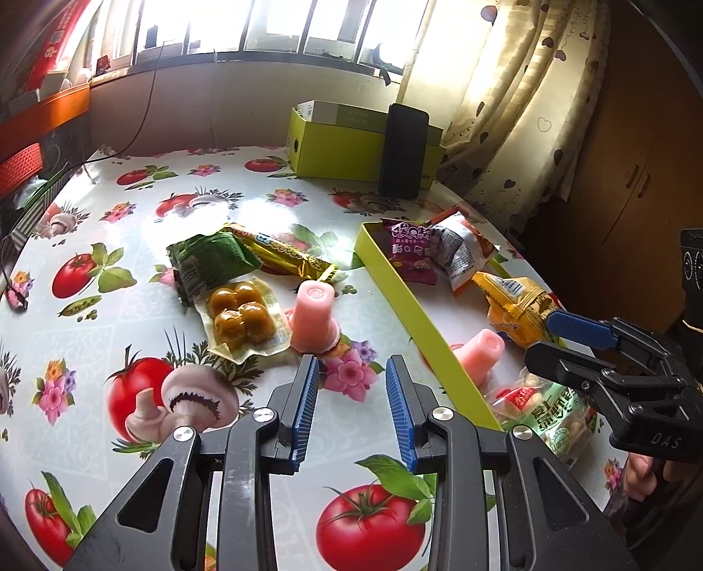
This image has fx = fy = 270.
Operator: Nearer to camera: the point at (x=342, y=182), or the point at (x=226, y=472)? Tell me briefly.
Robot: The closer one is the point at (x=226, y=472).
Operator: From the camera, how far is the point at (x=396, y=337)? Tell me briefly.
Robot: The depth is 0.224 m.
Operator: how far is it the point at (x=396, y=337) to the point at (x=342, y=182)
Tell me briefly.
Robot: roughly 0.304 m
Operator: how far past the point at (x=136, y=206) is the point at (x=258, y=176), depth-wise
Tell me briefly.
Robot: 0.114 m behind.
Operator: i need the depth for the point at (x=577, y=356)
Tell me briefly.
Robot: I'd say 0.096 m.
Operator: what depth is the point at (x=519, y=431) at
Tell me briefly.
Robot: I'd say 0.063 m.
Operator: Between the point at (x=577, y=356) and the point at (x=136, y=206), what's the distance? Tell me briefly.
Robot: It comes to 0.463 m.
